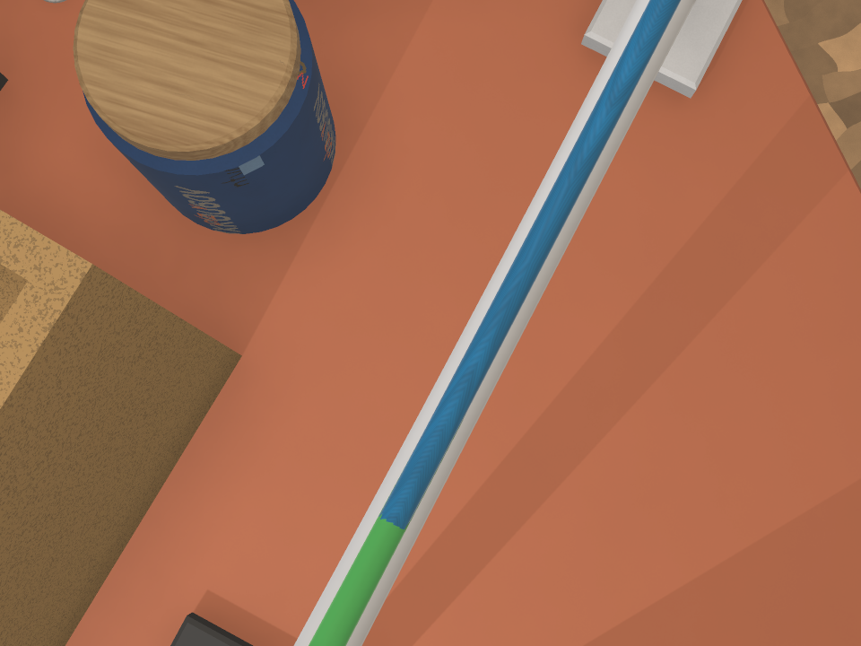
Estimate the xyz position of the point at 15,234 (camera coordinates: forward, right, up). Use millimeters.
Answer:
(280, -107, 23)

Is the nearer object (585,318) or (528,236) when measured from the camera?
(528,236)

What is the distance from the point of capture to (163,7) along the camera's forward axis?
1.271 ft

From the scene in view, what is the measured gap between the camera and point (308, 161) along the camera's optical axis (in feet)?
1.485

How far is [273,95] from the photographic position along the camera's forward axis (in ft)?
1.256

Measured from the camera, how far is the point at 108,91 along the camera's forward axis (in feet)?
1.257

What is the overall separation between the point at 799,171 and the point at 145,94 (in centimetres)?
29.9

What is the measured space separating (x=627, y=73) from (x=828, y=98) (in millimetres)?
1204

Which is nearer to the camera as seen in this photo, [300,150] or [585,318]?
[300,150]

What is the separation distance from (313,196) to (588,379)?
150 mm

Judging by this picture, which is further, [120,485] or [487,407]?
[487,407]

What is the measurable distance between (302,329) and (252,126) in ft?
0.445

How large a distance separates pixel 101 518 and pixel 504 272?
0.234m

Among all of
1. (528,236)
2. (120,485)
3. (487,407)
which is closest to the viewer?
(528,236)

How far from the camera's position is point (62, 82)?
0.514 meters

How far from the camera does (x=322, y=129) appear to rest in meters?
0.454

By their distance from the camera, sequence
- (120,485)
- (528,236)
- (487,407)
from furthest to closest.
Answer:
(487,407), (120,485), (528,236)

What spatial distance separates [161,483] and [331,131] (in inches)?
6.82

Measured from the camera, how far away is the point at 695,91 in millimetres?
501

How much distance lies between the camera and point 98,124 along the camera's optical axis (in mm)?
402

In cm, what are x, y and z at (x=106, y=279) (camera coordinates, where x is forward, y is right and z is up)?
(29.3, -8.7, 1.2)

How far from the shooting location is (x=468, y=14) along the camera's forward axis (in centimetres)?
51.8

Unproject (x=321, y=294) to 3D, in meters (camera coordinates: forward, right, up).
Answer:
(0.500, -0.050, 0.013)
